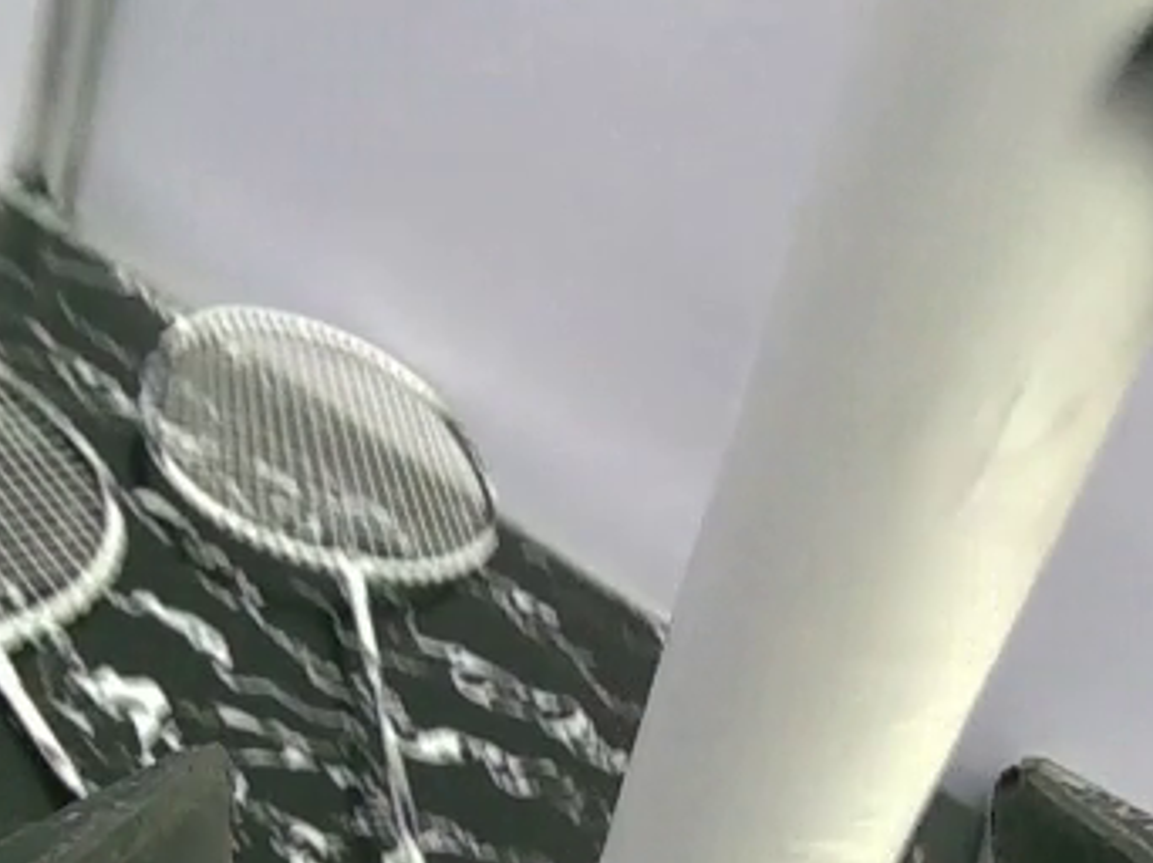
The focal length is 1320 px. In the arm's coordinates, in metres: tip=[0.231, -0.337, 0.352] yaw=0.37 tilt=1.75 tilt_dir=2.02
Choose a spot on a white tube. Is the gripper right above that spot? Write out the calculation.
White tube: at (999, 230)
Going straight down, the gripper lands: below the picture
Error right in the picture ≈ 0.039 m
Error up in the picture ≈ 0.084 m
Picture right, in the arm's axes = (cos(yaw), sin(yaw)) = (cos(0.37), sin(0.37)) = (0.932, 0.362)
Picture up, in the arm's axes = (-sin(yaw), cos(yaw)) = (-0.362, 0.932)
Move = error right · picture right + error up · picture up = 0.039 · (0.932, 0.362) + 0.084 · (-0.362, 0.932) = (0.006, 0.092) m
Target = tip + move = (0.231, -0.337) + (0.006, 0.092) = (0.237, -0.245) m
Length of the move = √(0.006² + 0.092²) = 0.092 m
Lined up (within 0.02 m)? 0.092 ≥ 0.02, so no
